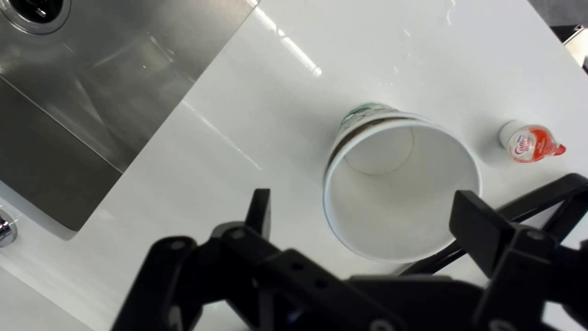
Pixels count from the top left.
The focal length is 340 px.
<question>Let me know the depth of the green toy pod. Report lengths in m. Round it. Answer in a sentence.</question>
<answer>This photo doesn't show any green toy pod.</answer>
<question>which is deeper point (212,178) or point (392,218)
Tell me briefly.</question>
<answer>Point (212,178).</answer>
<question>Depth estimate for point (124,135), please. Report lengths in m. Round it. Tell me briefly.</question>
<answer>Around 0.53 m.</answer>
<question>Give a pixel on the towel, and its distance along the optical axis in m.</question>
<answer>I'd need a view that shows the towel, and this one doesn't.</answer>
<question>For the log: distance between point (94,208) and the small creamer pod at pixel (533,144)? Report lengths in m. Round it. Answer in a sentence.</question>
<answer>It comes to 0.51 m.</answer>
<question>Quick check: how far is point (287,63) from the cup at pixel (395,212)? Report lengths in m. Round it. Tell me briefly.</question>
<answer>Looks like 0.16 m.</answer>
